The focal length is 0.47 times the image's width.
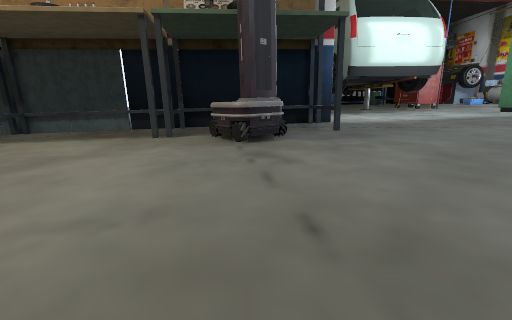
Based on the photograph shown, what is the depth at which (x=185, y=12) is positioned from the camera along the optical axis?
1.649m

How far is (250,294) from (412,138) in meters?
1.576

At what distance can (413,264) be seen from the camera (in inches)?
15.17

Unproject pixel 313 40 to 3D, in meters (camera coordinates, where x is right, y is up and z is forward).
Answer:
(0.556, 1.155, 2.422)

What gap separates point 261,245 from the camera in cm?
44.6

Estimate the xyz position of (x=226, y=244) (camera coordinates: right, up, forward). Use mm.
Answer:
(-53, -152, 452)

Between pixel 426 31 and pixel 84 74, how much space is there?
422.8 cm

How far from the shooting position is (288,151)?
1246mm

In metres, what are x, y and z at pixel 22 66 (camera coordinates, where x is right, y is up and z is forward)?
(-2.068, 0.828, 2.219)

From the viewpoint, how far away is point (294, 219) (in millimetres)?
539

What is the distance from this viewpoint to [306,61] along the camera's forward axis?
8.321 ft

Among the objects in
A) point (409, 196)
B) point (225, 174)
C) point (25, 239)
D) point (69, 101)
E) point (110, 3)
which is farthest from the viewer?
point (69, 101)

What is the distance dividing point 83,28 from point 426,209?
2.453 metres

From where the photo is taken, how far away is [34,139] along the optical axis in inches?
76.00

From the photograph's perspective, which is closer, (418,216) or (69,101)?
(418,216)

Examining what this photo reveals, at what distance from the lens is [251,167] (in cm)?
96.6

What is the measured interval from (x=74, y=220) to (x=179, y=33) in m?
1.997

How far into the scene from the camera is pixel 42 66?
2.239 meters

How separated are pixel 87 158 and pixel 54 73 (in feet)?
5.438

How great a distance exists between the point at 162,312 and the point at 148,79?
5.688 feet

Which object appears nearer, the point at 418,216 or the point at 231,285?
the point at 231,285

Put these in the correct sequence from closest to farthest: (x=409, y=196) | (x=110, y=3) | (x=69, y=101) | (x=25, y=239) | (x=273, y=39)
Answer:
(x=25, y=239)
(x=409, y=196)
(x=273, y=39)
(x=110, y=3)
(x=69, y=101)

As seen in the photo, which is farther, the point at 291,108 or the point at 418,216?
the point at 291,108
